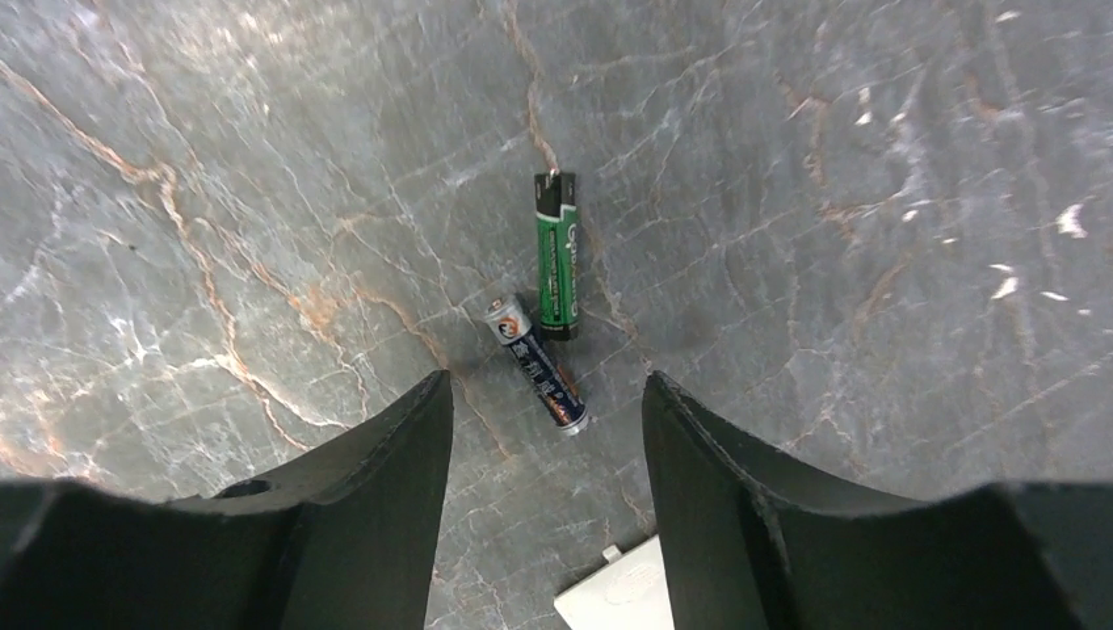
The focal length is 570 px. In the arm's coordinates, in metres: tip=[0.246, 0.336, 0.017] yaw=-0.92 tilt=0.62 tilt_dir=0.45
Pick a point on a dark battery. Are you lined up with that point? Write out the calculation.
Dark battery: pixel (540, 365)
Going straight down, the gripper lands at: (547, 379)
Error right in the image ≈ -0.002 m
Error up in the image ≈ 0.004 m
Image right, in the arm's axes = (cos(yaw), sin(yaw)) = (cos(-0.92), sin(-0.92)) = (0.606, -0.796)
Image up, in the arm's axes = (-sin(yaw), cos(yaw)) = (0.796, 0.606)
Move = error right × image right + error up × image up = -0.002 × (0.606, -0.796) + 0.004 × (0.796, 0.606) = (0.002, 0.004) m
New position = tip + move = (0.246, 0.336) + (0.002, 0.004) = (0.248, 0.340) m
Distance to move = √(0.002² + 0.004²) = 0.004 m
Lined up (within 0.02 m)? 0.004 < 0.02, so yes
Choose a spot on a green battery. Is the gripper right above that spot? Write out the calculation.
Green battery: pixel (557, 256)
Going straight down, the gripper lands at: (547, 379)
Error right in the image ≈ 0.003 m
Error up in the image ≈ 0.033 m
Image right, in the arm's axes = (cos(yaw), sin(yaw)) = (cos(-0.92), sin(-0.92)) = (0.606, -0.796)
Image up, in the arm's axes = (-sin(yaw), cos(yaw)) = (0.796, 0.606)
Move = error right × image right + error up × image up = 0.003 × (0.606, -0.796) + 0.033 × (0.796, 0.606) = (0.028, 0.018) m
New position = tip + move = (0.246, 0.336) + (0.028, 0.018) = (0.274, 0.354) m
Distance to move = √(0.028² + 0.018²) = 0.033 m
Lined up (within 0.02 m)? 0.033 ≥ 0.02, so no
